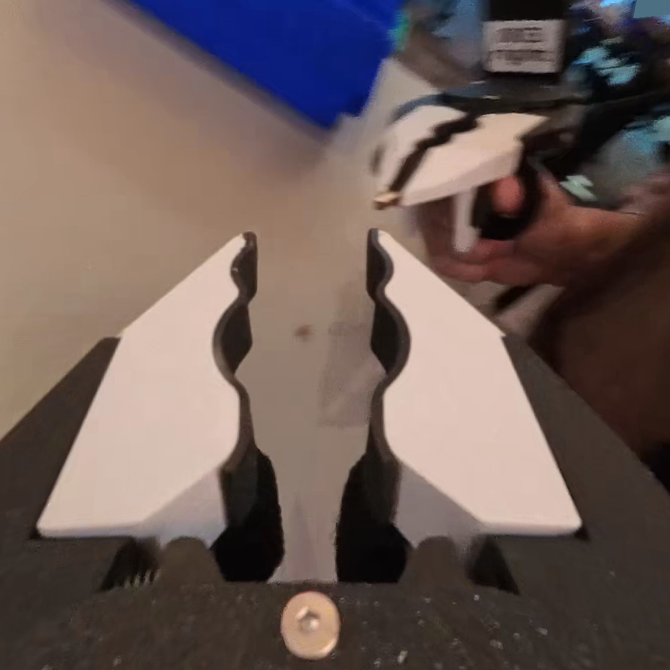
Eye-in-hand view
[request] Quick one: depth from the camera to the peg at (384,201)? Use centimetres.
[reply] 18.3
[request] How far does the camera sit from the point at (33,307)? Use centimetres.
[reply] 20.5
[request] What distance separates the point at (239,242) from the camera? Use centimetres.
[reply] 12.3
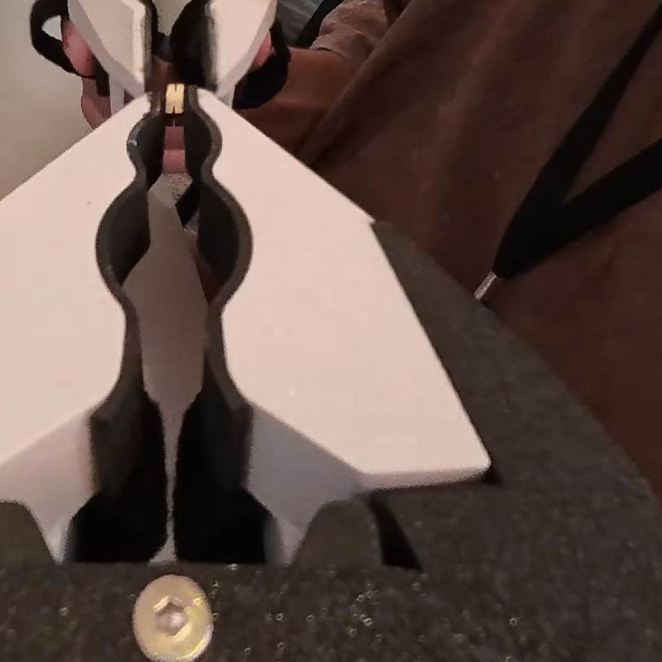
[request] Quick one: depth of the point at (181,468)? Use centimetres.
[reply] 28.5
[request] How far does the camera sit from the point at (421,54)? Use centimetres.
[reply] 36.6
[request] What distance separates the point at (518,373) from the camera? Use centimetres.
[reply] 8.4
